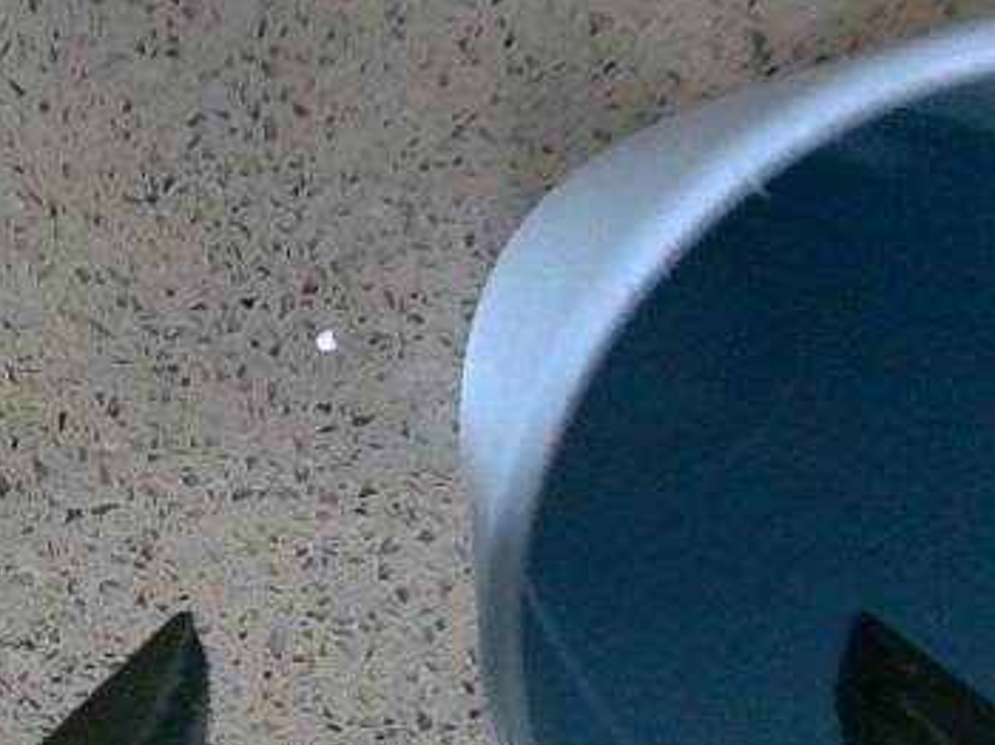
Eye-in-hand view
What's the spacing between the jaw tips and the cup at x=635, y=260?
Close to 43 millimeters.

